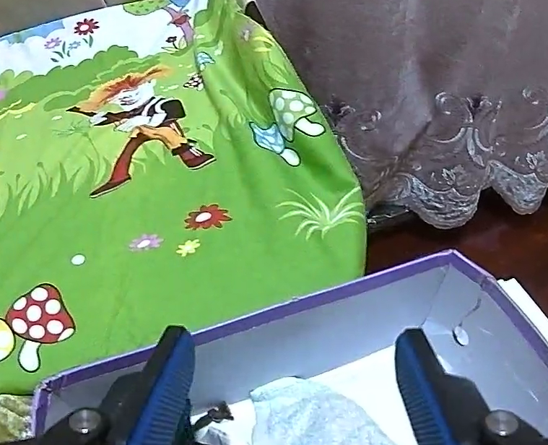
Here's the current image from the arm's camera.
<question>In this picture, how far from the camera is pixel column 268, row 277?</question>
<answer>About 29.8 cm</answer>
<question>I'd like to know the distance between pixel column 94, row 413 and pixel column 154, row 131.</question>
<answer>About 39.7 cm</answer>
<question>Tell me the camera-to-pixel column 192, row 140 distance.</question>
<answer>About 43.0 cm</answer>
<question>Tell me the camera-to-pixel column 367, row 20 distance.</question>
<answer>About 66.1 cm</answer>
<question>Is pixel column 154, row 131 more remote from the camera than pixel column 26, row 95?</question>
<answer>No</answer>
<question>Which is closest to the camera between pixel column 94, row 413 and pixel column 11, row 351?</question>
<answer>Pixel column 94, row 413</answer>
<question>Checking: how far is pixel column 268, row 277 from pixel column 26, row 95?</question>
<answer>About 49.7 cm</answer>
